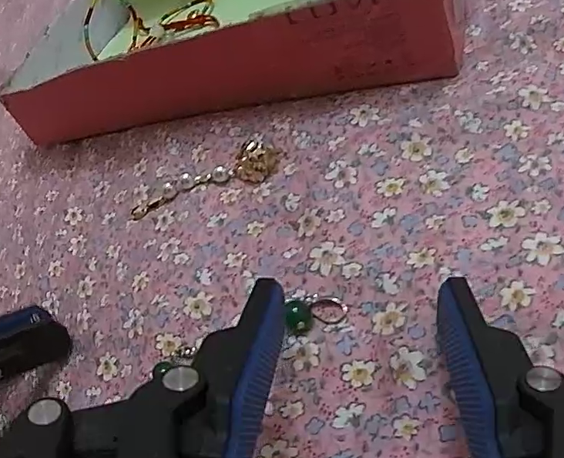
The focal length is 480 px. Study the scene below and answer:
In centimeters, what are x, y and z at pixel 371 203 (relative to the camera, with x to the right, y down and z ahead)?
(3.1, -0.9, 16.2)

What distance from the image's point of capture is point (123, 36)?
0.35 meters

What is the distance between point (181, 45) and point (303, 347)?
135mm

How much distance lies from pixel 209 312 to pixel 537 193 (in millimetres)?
117

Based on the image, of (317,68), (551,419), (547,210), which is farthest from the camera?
(317,68)

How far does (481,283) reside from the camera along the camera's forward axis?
0.13 m

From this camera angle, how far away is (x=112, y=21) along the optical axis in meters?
0.36

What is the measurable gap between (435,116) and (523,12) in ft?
0.25

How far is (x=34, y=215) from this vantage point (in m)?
0.26

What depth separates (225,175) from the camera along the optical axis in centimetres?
20.1

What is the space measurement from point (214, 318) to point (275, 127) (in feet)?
0.29

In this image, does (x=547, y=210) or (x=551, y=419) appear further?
(x=547, y=210)

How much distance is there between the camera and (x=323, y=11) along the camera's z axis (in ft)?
0.55

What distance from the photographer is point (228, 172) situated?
0.663ft

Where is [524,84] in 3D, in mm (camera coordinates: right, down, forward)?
(94, -56, 161)

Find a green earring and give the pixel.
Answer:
(296, 317)

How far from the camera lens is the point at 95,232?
22.0 centimetres

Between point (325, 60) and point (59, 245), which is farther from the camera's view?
point (59, 245)
